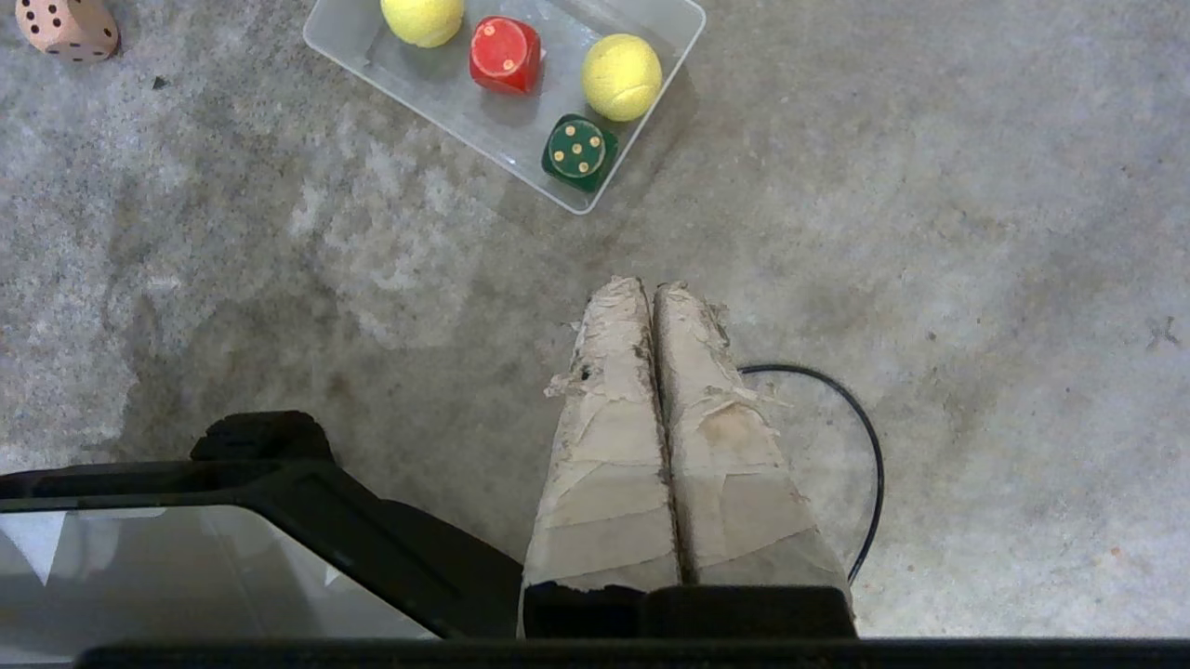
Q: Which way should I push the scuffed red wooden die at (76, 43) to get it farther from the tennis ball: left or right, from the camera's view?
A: Left.
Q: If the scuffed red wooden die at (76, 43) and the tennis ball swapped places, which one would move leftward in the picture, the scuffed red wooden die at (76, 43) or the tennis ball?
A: The tennis ball.
